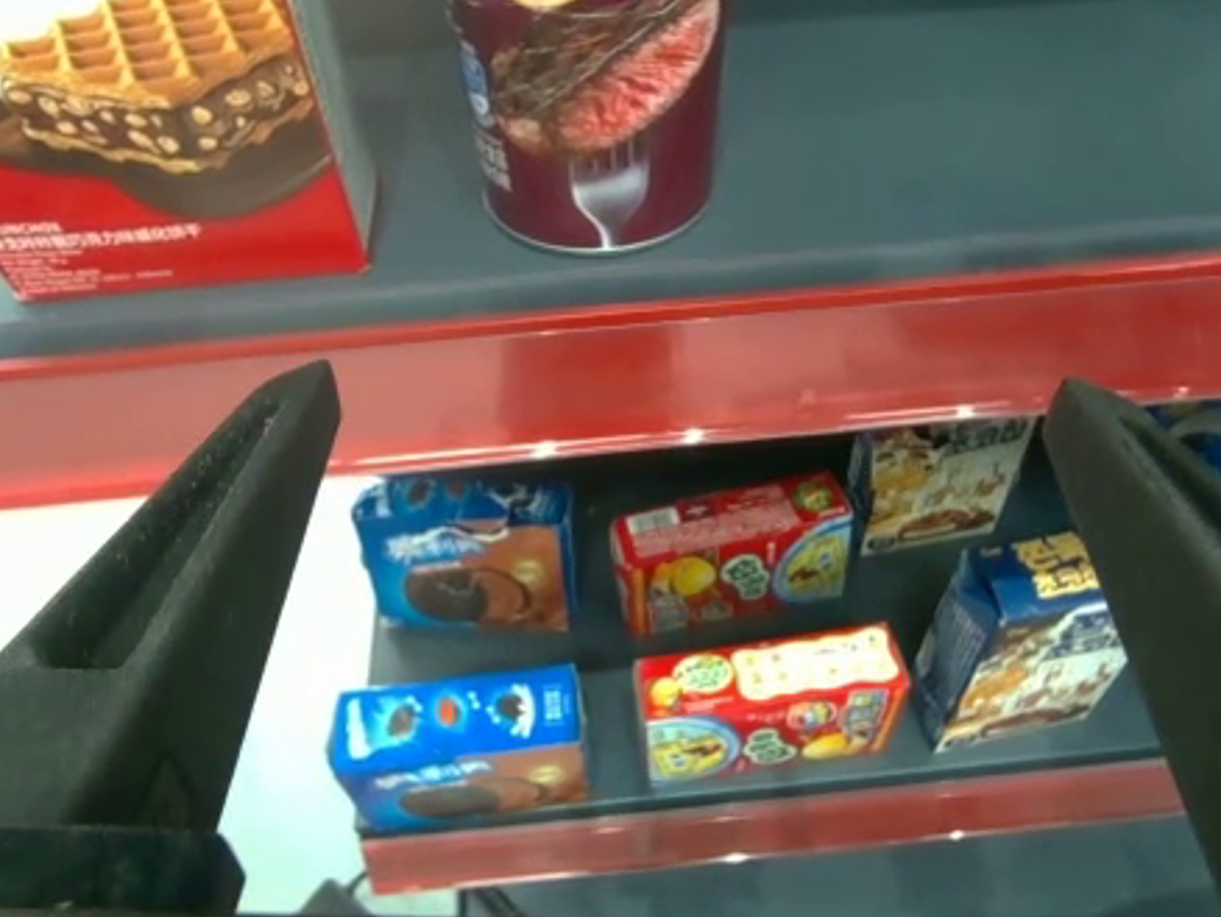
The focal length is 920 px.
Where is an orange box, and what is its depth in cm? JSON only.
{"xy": [759, 706], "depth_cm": 46.8}
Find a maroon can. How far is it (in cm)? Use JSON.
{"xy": [584, 15], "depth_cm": 19.4}
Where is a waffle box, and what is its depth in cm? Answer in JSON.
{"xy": [107, 82], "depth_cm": 19.3}
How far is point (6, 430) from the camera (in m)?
0.230
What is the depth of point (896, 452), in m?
0.538
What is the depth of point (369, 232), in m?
0.239
